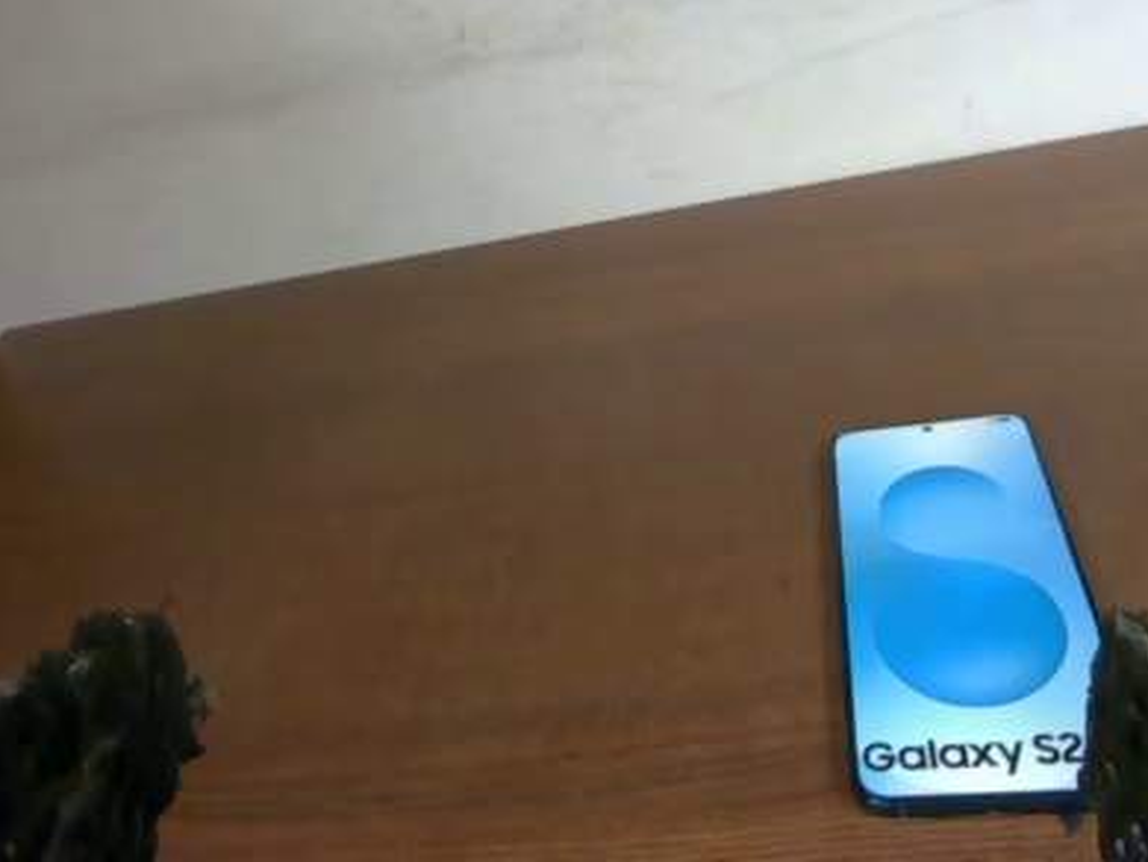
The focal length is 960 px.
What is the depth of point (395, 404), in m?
0.489
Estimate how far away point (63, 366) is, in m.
0.627
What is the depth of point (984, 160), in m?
0.591
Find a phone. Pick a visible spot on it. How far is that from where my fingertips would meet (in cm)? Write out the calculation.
Where the fingertips would meet: pixel (645, 673), depth ≈ 9.5 cm
Phone: pixel (969, 616), depth ≈ 29.0 cm
Ahead = object depth - fingertip depth = 29.0 - 9.5 = 19.5 cm
Right of the fingertips ≈ 9.7 cm
Down from the fingertips ≈ 5.2 cm
Straight-line distance = sqrt(ahead^2 + right^2 + down^2) = sqrt(19.5^2 + 9.7^2 + 5.2^2) = 22.4 cm
